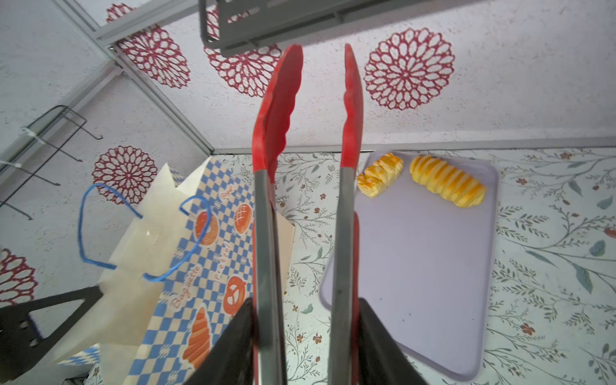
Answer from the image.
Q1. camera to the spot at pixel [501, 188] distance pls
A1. 42.5 cm, roughly.

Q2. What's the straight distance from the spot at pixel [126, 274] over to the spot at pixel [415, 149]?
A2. The distance is about 63.1 cm.

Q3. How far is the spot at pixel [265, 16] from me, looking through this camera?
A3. About 34.1 cm from the camera.

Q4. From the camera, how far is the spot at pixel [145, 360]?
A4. 22.0 cm or so.

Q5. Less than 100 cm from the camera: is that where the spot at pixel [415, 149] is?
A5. yep

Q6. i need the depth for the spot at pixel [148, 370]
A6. Estimated at 22.2 cm.

